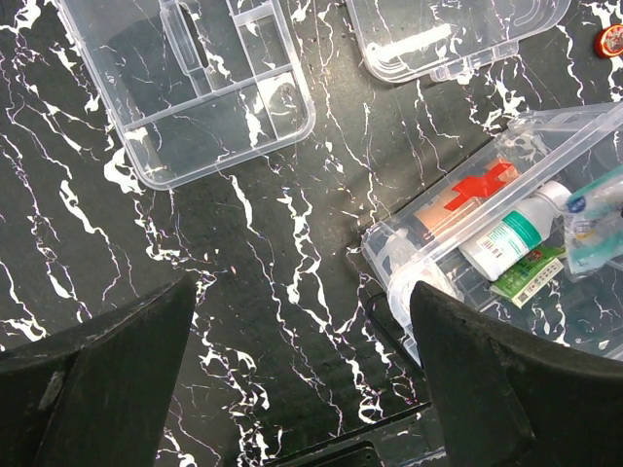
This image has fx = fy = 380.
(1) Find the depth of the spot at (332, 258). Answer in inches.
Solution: I'd say 14.7 inches.
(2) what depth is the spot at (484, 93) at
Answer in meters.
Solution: It's about 0.338 meters away.
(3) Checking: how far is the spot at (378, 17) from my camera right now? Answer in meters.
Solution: Close to 0.316 meters.
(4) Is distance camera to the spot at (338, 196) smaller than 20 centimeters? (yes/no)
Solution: no
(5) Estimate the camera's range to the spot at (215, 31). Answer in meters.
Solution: Maybe 0.311 meters.
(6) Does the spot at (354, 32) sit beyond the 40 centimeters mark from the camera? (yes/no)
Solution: no
